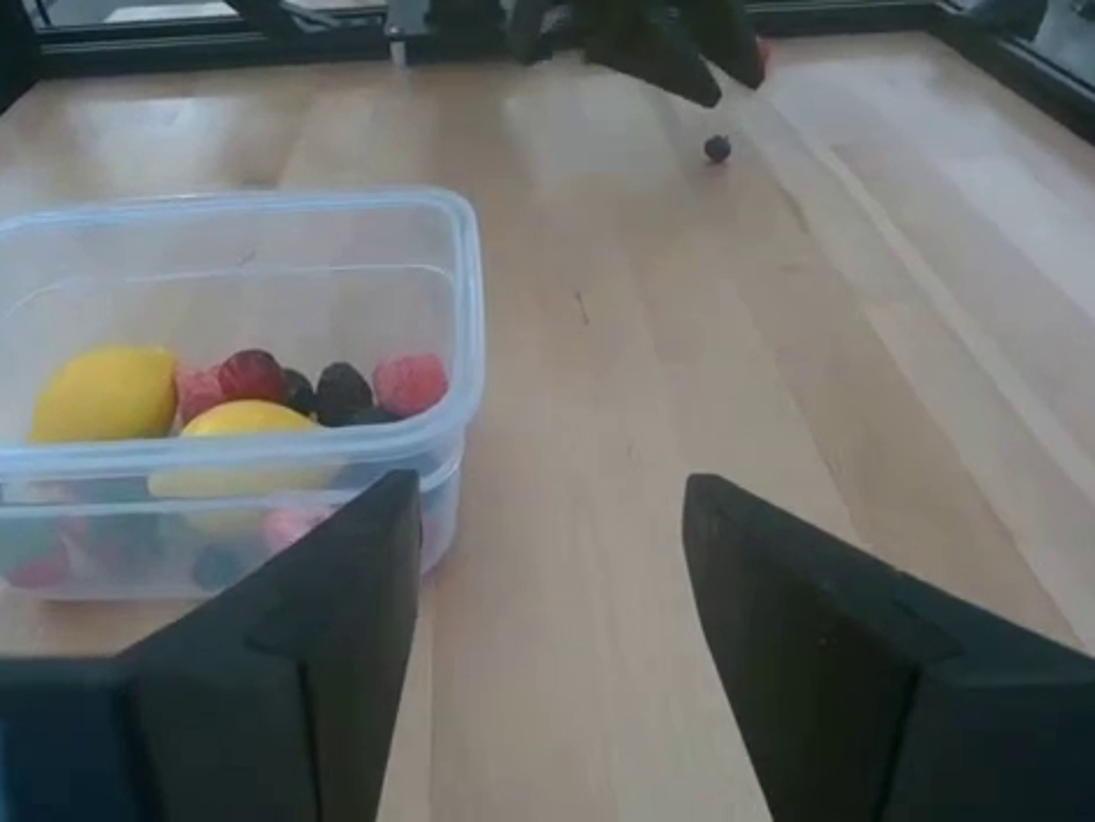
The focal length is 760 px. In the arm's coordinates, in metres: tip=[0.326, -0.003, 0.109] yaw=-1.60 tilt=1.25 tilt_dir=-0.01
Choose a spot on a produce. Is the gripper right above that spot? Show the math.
Produce: pixel (346, 395)
Going straight down, the gripper lands: below the picture
Error right in the picture ≈ -0.062 m
Error up in the picture ≈ 0.138 m
Picture right, in the arm's axes = (cos(yaw), sin(yaw)) = (cos(-1.60), sin(-1.60)) = (-0.029, -1.000)
Picture up, in the arm's axes = (-sin(yaw), cos(yaw)) = (1.000, -0.029)
Move = error right · picture right + error up · picture up = -0.062 · (-0.029, -1.000) + 0.138 · (1.000, -0.029) = (0.140, 0.058) m
New position = tip + move = (0.326, -0.003) + (0.140, 0.058) = (0.466, 0.055) m
Length of the move = √(0.140² + 0.058²) = 0.152 m
Lined up (within 0.02 m)? 0.152 ≥ 0.02, so no
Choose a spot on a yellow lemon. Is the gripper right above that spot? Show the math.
Yellow lemon: pixel (110, 395)
Going straight down, the gripper lands: below the picture
Error right in the picture ≈ -0.141 m
Error up in the picture ≈ 0.129 m
Picture right, in the arm's axes = (cos(yaw), sin(yaw)) = (cos(-1.60), sin(-1.60)) = (-0.029, -1.000)
Picture up, in the arm's axes = (-sin(yaw), cos(yaw)) = (1.000, -0.029)
Move = error right · picture right + error up · picture up = -0.141 · (-0.029, -1.000) + 0.129 · (1.000, -0.029) = (0.133, 0.137) m
New position = tip + move = (0.326, -0.003) + (0.133, 0.137) = (0.459, 0.134) m
Length of the move = √(0.133² + 0.137²) = 0.191 m
Lined up (within 0.02 m)? 0.191 ≥ 0.02, so no
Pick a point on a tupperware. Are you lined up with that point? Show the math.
Tupperware: pixel (325, 277)
Going straight down, the gripper lands: below the picture
Error right in the picture ≈ -0.068 m
Error up in the picture ≈ 0.162 m
Picture right, in the arm's axes = (cos(yaw), sin(yaw)) = (cos(-1.60), sin(-1.60)) = (-0.029, -1.000)
Picture up, in the arm's axes = (-sin(yaw), cos(yaw)) = (1.000, -0.029)
Move = error right · picture right + error up · picture up = -0.068 · (-0.029, -1.000) + 0.162 · (1.000, -0.029) = (0.164, 0.063) m
New position = tip + move = (0.326, -0.003) + (0.164, 0.063) = (0.490, 0.060) m
Length of the move = √(0.164² + 0.063²) = 0.176 m
Lined up (within 0.02 m)? 0.176 ≥ 0.02, so no
